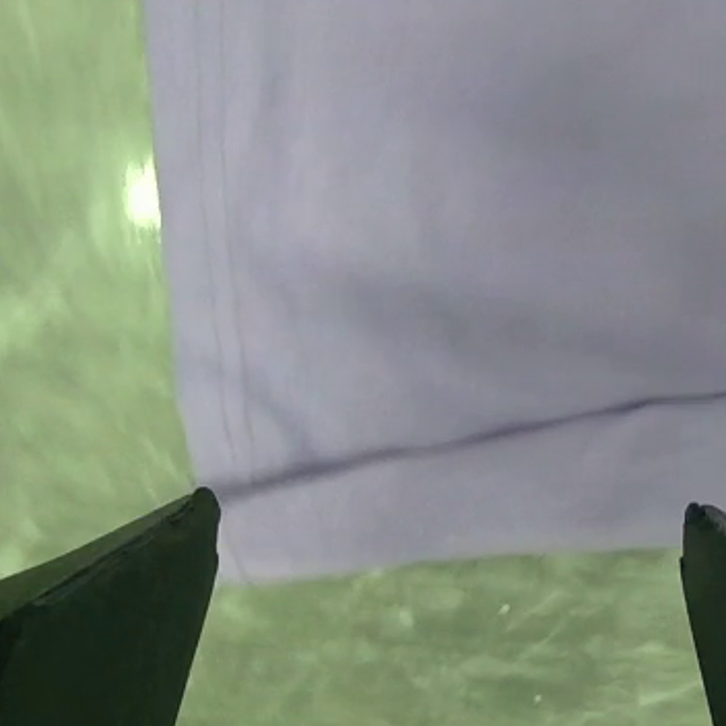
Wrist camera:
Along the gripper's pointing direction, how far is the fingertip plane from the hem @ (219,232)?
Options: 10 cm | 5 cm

10 cm

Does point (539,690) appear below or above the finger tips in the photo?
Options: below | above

below

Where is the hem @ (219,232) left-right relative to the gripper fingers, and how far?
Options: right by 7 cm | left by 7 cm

left by 7 cm

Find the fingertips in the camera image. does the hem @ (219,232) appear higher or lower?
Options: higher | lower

higher

